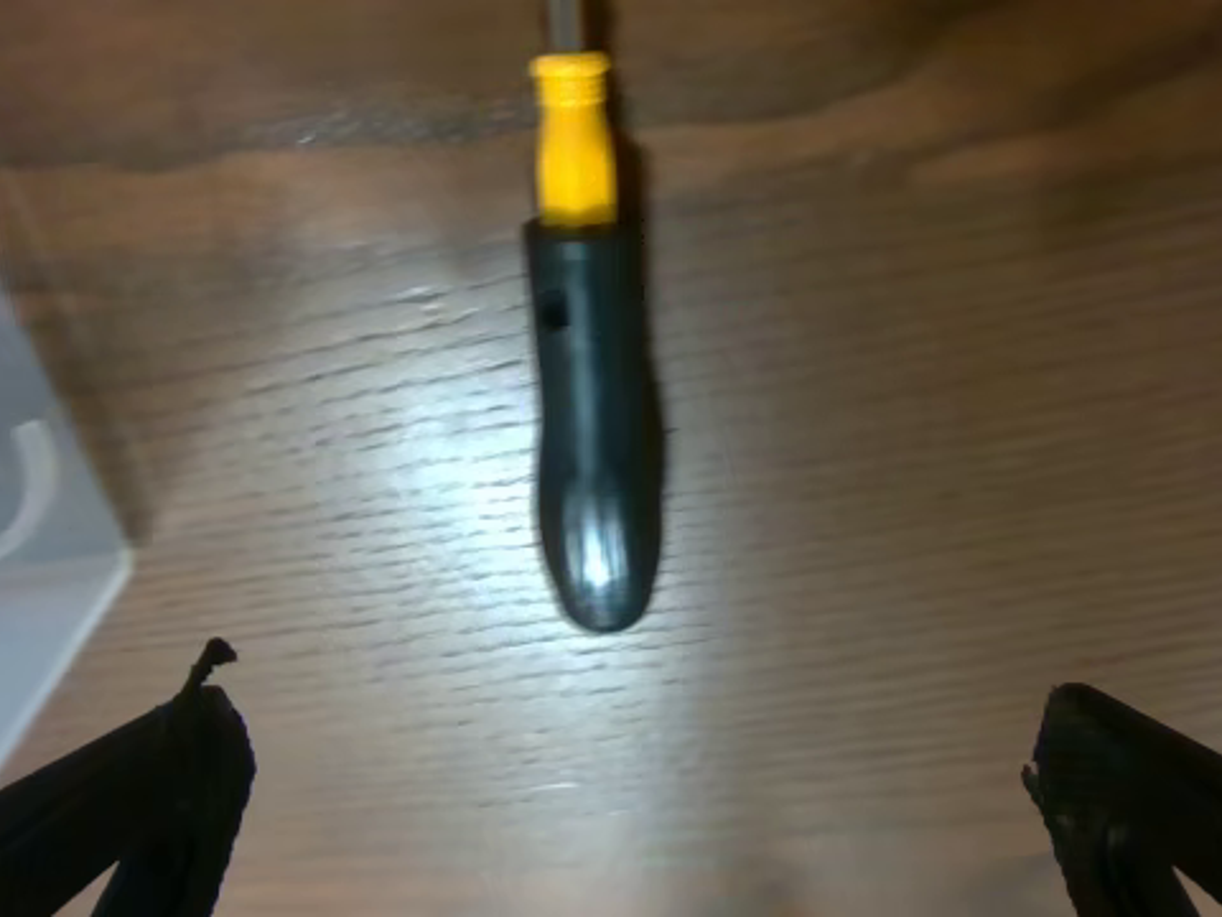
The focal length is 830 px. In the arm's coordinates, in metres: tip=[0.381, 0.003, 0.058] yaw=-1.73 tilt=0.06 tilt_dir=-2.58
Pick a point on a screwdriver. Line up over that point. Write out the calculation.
Screwdriver: pixel (599, 487)
Where the gripper would land: (623, 523)
Error right in the image: about -0.004 m
Error up in the image: about 0.006 m
Image right, in the arm's axes = (cos(yaw), sin(yaw)) = (cos(-1.73), sin(-1.73)) = (-0.159, -0.987)
Image up, in the arm's axes = (-sin(yaw), cos(yaw)) = (0.987, -0.159)
Move = error right * image right + error up * image up = -0.004 * (-0.159, -0.987) + 0.006 * (0.987, -0.159) = (0.007, 0.003) m
Goal = tip + move = (0.381, 0.003) + (0.007, 0.003) = (0.388, 0.006) m
Length of the move = sqrt(0.007^2 + 0.003^2) = 0.008 m
Already lined up (within 0.02 m)? 0.008 < 0.02, so yes
